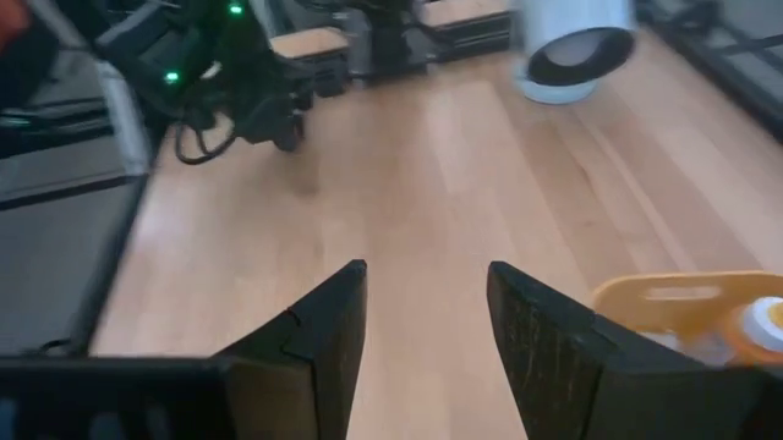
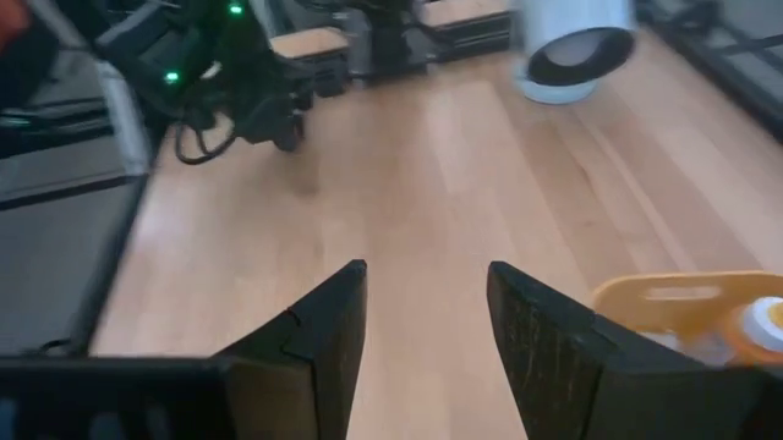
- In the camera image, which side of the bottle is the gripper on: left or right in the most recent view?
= left
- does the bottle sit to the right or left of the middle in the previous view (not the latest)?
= right
